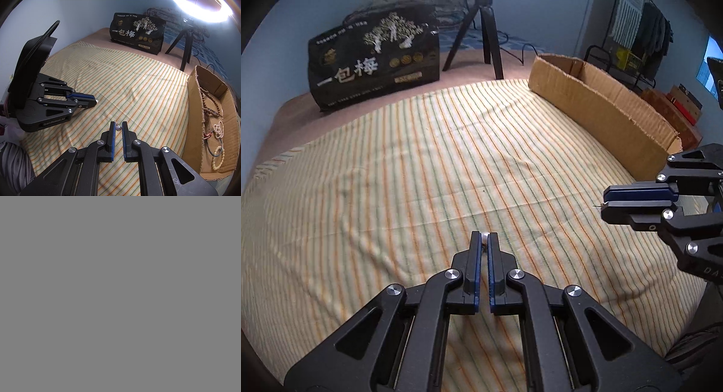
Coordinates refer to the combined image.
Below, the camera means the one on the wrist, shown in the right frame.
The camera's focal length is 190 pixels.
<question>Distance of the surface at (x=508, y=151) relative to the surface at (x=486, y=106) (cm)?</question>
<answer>8.8 centimetres</answer>
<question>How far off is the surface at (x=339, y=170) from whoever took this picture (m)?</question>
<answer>0.154 metres</answer>
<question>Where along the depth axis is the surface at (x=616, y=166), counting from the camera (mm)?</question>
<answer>191 millimetres</answer>
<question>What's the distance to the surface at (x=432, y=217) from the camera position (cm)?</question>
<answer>13.8 centimetres</answer>
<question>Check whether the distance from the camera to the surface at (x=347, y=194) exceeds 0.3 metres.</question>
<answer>no</answer>
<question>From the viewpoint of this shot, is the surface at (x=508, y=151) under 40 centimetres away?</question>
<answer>yes</answer>
